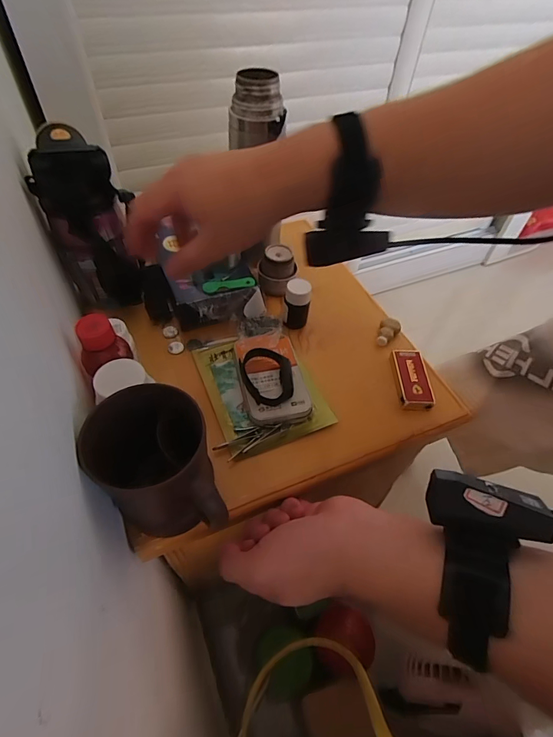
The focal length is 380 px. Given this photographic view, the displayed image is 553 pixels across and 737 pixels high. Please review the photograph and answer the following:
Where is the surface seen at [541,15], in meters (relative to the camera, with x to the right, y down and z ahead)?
(0.607, -0.809, 0.905)

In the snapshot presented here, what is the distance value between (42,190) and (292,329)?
0.971 ft

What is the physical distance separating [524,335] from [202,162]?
535 millimetres

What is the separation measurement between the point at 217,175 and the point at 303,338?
0.226 metres

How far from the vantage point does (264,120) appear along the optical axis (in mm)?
413

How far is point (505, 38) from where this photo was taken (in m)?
0.910

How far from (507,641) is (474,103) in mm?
353

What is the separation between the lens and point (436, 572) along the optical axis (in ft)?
0.783

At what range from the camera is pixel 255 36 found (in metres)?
0.355

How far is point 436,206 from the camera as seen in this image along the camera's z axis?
0.313 m

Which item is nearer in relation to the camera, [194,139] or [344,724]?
[194,139]

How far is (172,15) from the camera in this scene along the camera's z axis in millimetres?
312

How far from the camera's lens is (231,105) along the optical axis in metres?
0.424

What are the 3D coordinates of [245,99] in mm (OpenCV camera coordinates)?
(-33, -280, 402)

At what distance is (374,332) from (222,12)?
1.126ft

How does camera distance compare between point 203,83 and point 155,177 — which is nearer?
point 203,83

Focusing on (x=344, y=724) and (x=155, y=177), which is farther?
(x=344, y=724)

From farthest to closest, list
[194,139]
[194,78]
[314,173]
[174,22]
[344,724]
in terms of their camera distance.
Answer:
[344,724]
[194,139]
[194,78]
[174,22]
[314,173]

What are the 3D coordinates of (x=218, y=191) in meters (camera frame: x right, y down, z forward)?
(-0.044, -0.135, 0.293)

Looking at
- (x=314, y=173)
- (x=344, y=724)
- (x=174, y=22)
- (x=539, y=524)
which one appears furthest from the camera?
(x=344, y=724)

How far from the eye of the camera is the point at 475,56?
0.907 metres

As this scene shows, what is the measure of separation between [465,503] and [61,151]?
1.498ft

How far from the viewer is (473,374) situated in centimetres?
65.0
